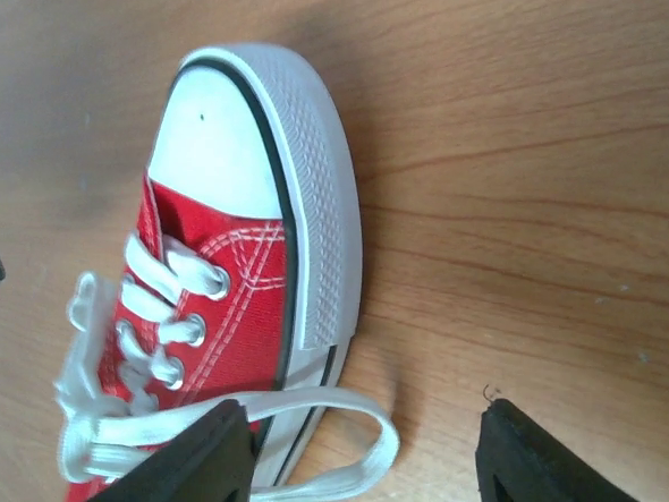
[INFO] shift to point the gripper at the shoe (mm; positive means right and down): (-38, -7)
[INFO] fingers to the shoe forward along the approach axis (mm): 40
